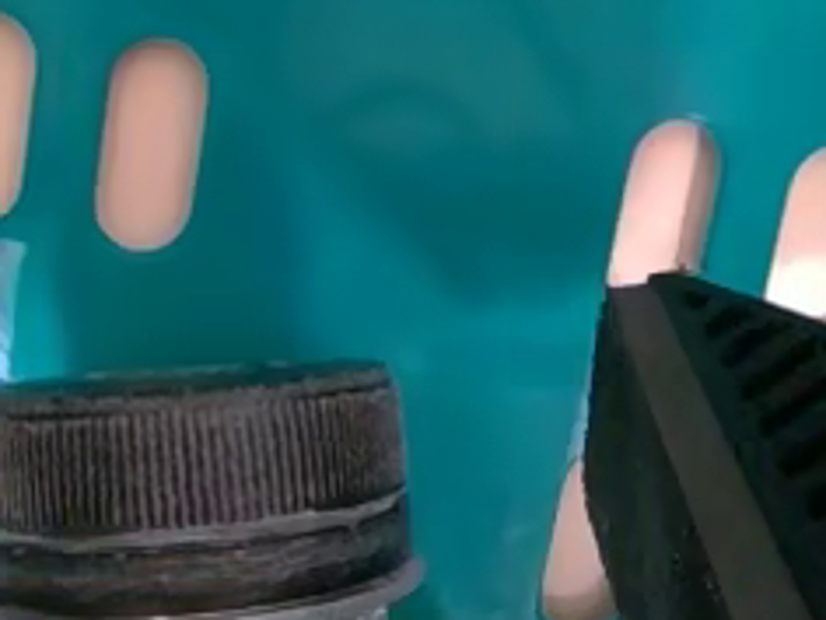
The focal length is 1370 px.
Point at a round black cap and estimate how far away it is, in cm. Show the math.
Pixel: (204, 488)
Endpoints: (178, 372), (194, 614)
Size in the image = sqrt((194 - 178)^2 + (614 - 372)^2) = 243 px
True size: about 1.9 cm
Distance from the camera = focal length * true size / size in the image = 1370 * 1.9 / 243 = 10.7 cm
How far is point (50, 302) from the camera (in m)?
0.14
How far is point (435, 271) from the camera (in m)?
0.15
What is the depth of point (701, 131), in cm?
14.6
